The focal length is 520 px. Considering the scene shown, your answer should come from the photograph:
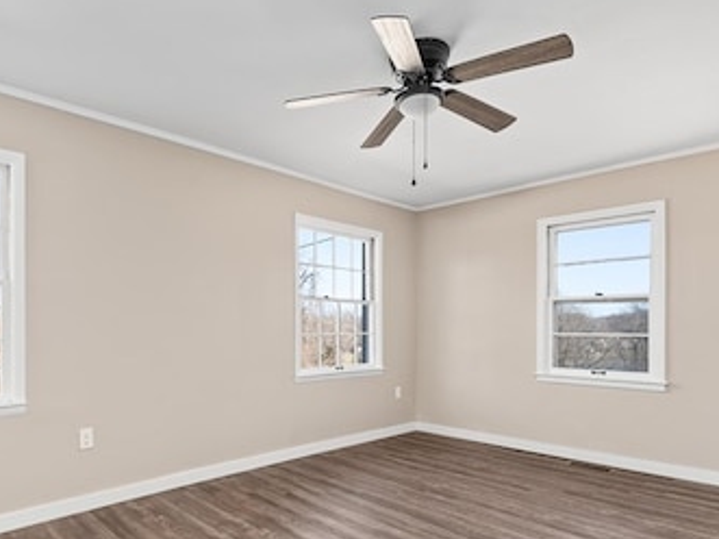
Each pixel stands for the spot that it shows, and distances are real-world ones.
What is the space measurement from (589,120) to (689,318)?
1802mm

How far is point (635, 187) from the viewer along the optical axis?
4.67 metres

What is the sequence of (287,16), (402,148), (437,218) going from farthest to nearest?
(437,218)
(402,148)
(287,16)

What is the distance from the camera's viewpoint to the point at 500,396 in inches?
205

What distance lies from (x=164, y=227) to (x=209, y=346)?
95 centimetres

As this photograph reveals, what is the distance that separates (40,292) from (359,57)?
87.9 inches

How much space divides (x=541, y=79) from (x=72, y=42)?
7.94 feet

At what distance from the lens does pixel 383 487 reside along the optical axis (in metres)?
3.72

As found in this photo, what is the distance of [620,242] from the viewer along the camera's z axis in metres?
4.79

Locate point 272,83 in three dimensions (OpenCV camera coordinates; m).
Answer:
(-0.51, -1.02, 2.97)

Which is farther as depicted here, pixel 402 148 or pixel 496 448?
pixel 496 448

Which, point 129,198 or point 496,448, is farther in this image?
point 496,448

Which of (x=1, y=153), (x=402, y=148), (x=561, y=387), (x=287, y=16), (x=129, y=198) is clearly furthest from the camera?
(x=561, y=387)

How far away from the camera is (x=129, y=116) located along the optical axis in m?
3.34

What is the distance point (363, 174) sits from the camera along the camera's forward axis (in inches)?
186

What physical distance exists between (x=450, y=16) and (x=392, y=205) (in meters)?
3.32

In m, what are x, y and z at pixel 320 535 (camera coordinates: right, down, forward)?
(-0.23, 1.51, 2.81)

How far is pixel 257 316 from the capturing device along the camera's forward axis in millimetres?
4215

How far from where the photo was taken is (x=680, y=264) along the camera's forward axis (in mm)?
4414

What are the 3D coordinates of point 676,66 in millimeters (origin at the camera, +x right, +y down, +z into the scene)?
(1591, -1021, 3032)

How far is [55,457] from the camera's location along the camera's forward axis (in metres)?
2.86

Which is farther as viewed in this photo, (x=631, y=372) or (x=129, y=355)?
(x=631, y=372)

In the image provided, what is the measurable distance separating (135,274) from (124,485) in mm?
1411
